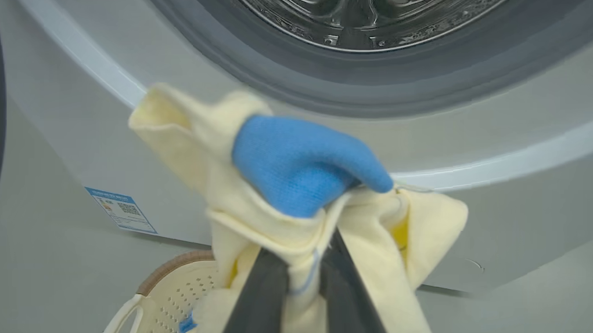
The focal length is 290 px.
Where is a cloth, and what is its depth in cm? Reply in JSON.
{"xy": [304, 167], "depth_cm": 8.4}
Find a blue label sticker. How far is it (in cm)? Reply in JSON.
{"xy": [121, 209], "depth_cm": 38.5}
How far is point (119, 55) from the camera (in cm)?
21.4
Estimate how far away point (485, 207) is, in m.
0.263
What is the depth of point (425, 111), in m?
0.214
